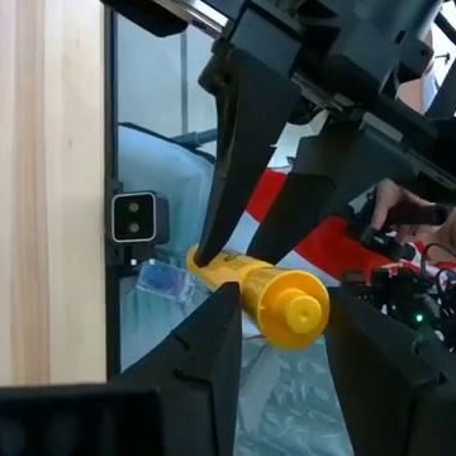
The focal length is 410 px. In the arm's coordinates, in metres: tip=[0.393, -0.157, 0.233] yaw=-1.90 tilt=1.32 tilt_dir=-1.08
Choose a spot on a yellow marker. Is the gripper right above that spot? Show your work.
Yellow marker: pixel (285, 295)
Spot straight below the gripper: left of the image
Gap right in the image ≈ -0.013 m, ignoring height (the point only appears right of the landing spot because of the viewpoint)
Gap up in the image ≈ -0.001 m
Image right, in the arm's axes = (cos(yaw), sin(yaw)) = (cos(-1.90), sin(-1.90)) = (-0.323, -0.946)
Image up, in the arm's axes = (-sin(yaw), cos(yaw)) = (0.946, -0.323)
Move = gap right * image right + gap up * image up = -0.013 * (-0.323, -0.946) + (-0.001) * (0.946, -0.323) = (0.003, 0.013) m
New position = tip + move = (0.393, -0.157) + (0.003, 0.013) = (0.396, -0.144) m
Distance to move = sqrt(0.003^2 + 0.013^2) = 0.013 m
Lined up (within 0.02 m)? 0.013 < 0.02, so yes
